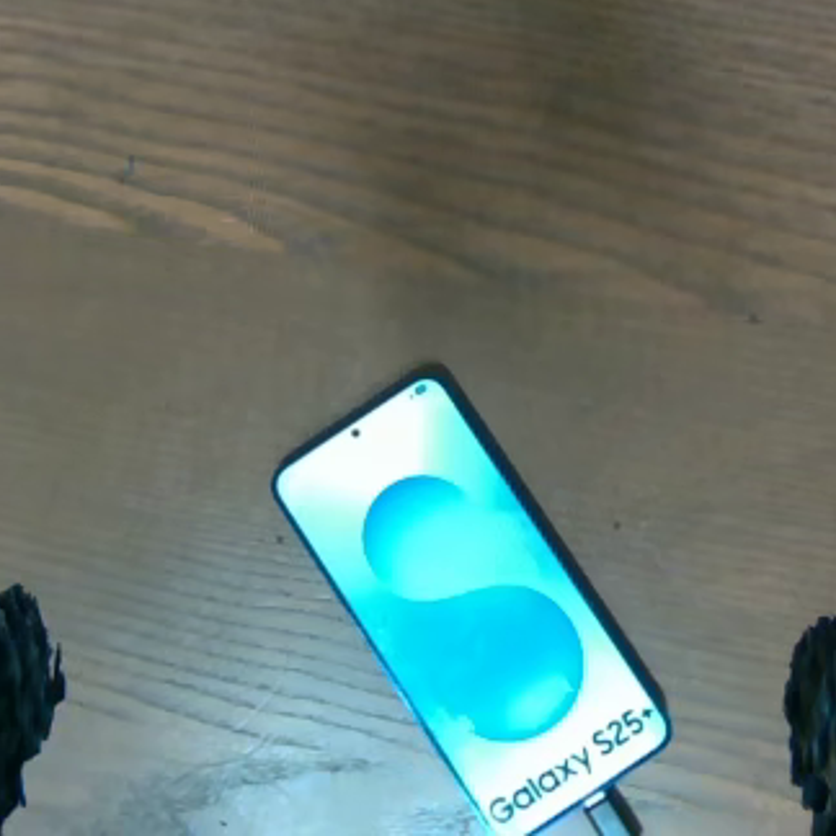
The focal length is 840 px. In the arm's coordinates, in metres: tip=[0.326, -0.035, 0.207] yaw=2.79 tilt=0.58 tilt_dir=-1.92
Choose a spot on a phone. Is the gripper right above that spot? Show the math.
Phone: pixel (507, 656)
Spot straight below the gripper: (416, 541)
Offset right in the picture: about 0.033 m
Offset up in the picture: about -0.040 m
Picture right, in the arm's axes = (cos(yaw), sin(yaw)) = (cos(2.79), sin(2.79)) = (-0.939, 0.344)
Picture up, in the arm's axes = (-sin(yaw), cos(yaw)) = (-0.344, -0.939)
Move = offset right * picture right + offset up * picture up = 0.033 * (-0.939, 0.344) + (-0.040) * (-0.344, -0.939) = (-0.017, 0.049) m
Target = tip + move = (0.326, -0.035) + (-0.017, 0.049) = (0.309, 0.014) m
Length of the move = sqrt((-0.017)^2 + 0.049^2) = 0.052 m
Lined up (within 0.02 m)? 0.052 >= 0.02, so no
